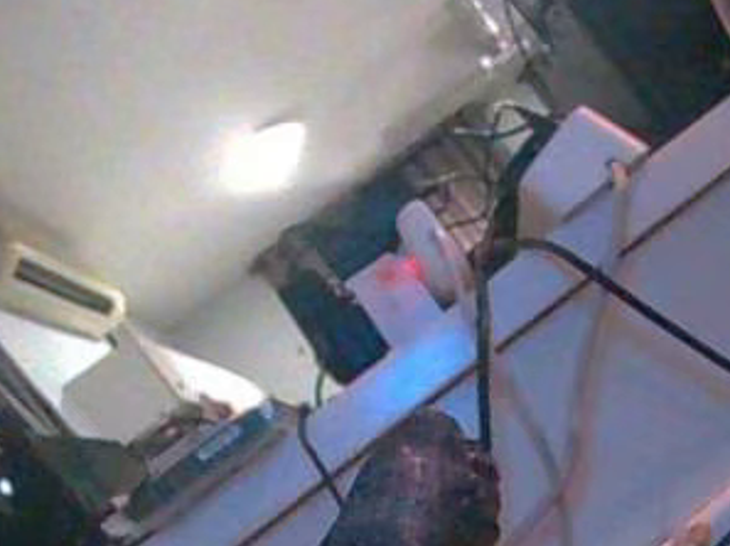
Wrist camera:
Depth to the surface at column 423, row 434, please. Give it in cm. 9.7
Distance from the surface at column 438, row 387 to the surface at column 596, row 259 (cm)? 11.8
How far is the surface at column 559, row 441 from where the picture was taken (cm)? 58.5
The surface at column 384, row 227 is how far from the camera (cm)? 64.9
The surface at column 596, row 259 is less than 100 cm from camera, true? yes
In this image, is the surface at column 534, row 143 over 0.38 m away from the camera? yes
